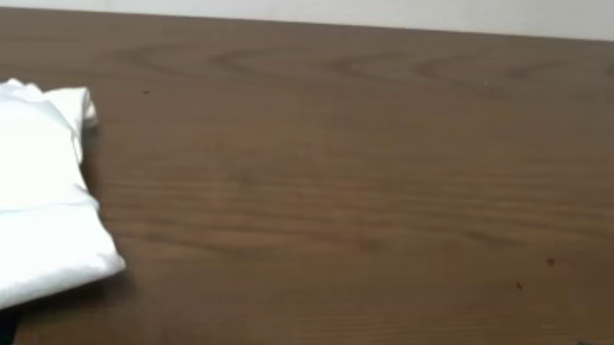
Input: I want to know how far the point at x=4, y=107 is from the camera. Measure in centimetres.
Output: 29.9
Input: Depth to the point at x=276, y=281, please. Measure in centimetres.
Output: 31.5
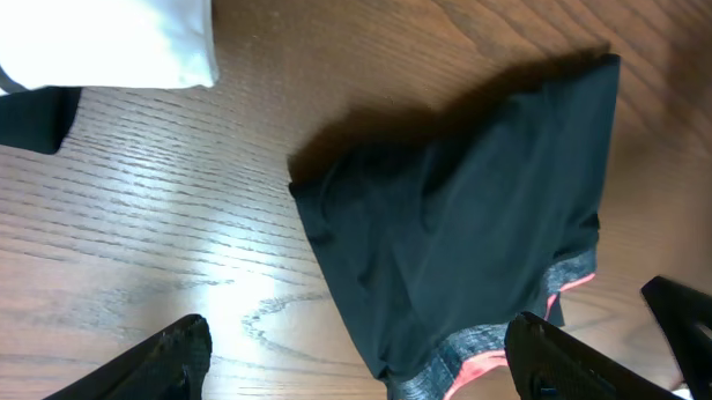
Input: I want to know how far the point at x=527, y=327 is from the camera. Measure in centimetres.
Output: 8.5
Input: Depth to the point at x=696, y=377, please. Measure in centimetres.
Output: 22.0
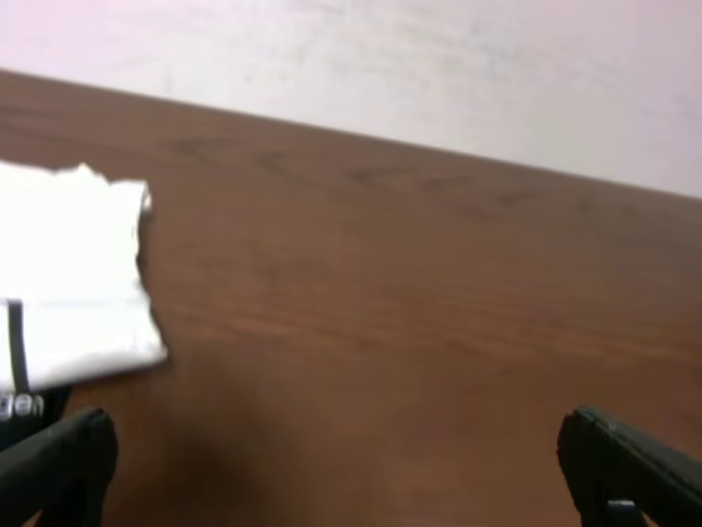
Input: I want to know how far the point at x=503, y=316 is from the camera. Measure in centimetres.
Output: 44.8
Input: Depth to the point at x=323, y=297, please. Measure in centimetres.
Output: 40.0
